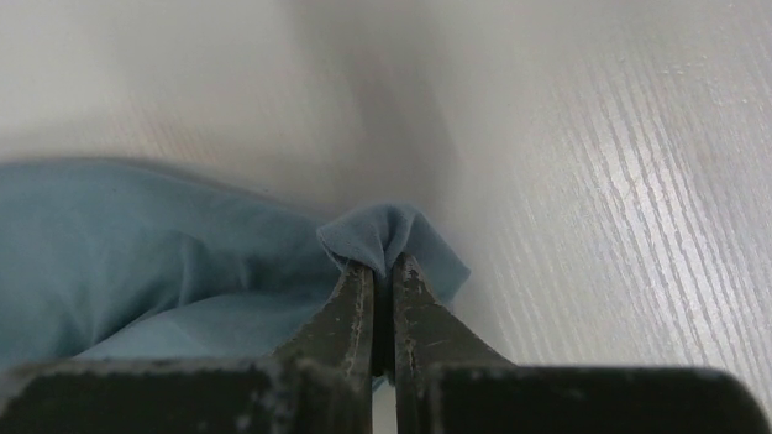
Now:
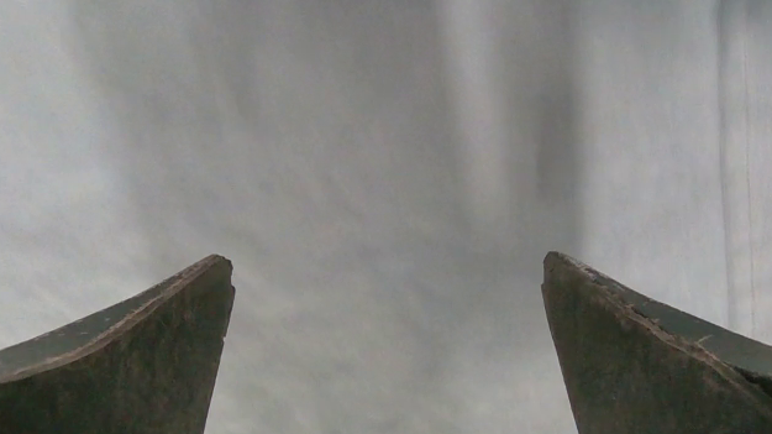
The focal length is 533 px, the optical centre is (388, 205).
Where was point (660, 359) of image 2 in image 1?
on the gripper
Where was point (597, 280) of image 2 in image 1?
on the gripper
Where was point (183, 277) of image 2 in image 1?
on the gripper
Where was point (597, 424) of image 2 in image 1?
on the gripper
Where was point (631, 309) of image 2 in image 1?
on the gripper
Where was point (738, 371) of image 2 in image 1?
on the gripper
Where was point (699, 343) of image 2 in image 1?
on the gripper
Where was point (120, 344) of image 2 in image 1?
on the gripper
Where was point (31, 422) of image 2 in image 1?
on the gripper
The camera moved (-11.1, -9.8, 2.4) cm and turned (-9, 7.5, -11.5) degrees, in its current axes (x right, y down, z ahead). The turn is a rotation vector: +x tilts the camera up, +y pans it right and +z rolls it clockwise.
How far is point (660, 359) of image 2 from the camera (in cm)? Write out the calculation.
Match in image 1: it moves with the camera, so can't triangulate
Depth ≈ 8.6 cm
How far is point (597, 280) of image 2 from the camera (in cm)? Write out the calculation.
Match in image 1: it moves with the camera, so can't triangulate
Depth ≈ 11.8 cm
